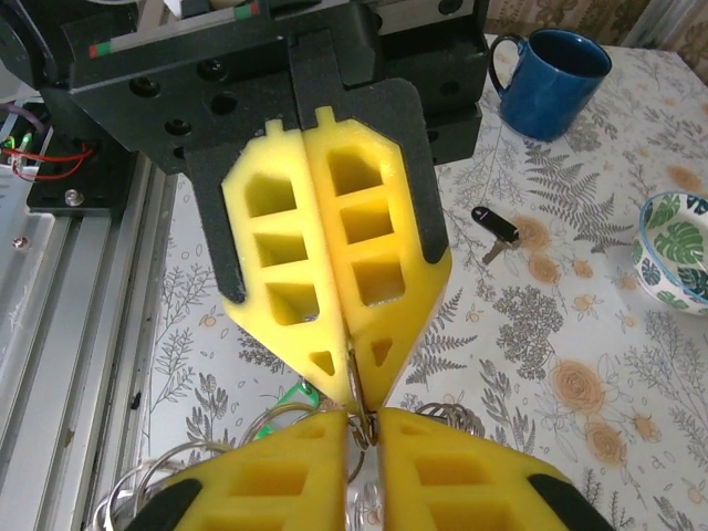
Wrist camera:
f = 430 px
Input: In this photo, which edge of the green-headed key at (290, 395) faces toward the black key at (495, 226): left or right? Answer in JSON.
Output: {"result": "right"}
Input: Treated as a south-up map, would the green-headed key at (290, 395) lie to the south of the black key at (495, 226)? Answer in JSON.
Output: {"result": "no"}
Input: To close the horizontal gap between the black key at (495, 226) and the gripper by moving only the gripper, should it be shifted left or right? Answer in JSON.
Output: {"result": "right"}
